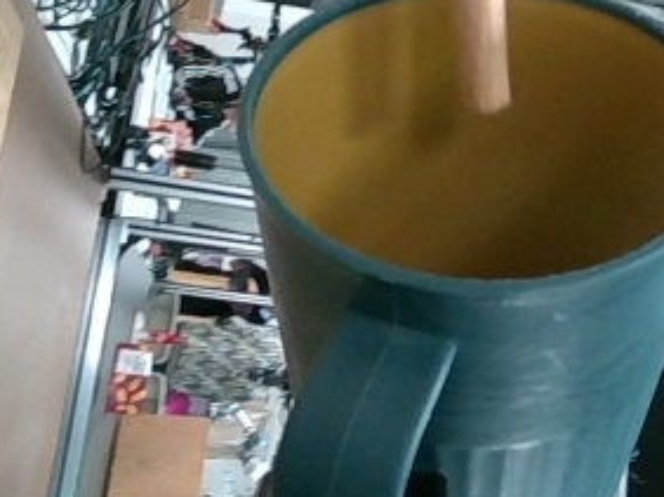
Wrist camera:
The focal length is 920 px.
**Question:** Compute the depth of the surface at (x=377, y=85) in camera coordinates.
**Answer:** 17.4 cm

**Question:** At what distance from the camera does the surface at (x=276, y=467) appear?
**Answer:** 12.5 cm

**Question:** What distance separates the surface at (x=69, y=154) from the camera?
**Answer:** 145.5 cm

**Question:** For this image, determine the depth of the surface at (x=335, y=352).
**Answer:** 12.8 cm

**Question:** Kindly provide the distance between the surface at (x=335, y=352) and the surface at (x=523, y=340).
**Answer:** 2.6 cm

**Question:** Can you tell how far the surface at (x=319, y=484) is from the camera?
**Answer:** 12.0 cm

